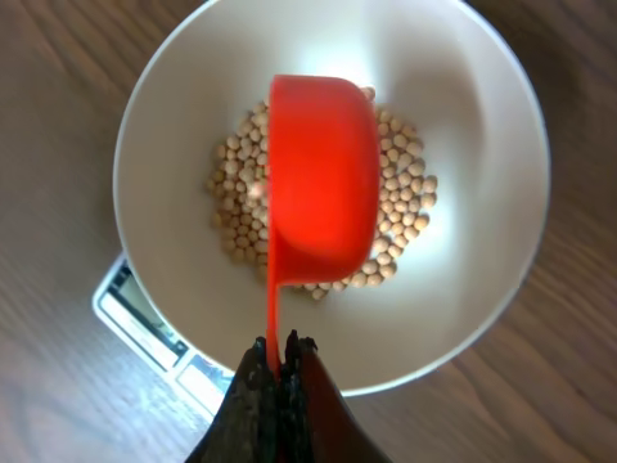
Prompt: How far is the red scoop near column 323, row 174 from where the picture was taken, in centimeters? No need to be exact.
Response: 9

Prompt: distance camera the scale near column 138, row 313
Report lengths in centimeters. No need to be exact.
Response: 26

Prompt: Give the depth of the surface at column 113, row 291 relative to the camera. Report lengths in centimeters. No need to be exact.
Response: 26

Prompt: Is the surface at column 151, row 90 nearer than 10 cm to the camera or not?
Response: nope

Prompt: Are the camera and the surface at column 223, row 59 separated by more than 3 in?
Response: yep

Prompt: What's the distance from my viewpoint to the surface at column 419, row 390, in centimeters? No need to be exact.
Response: 26

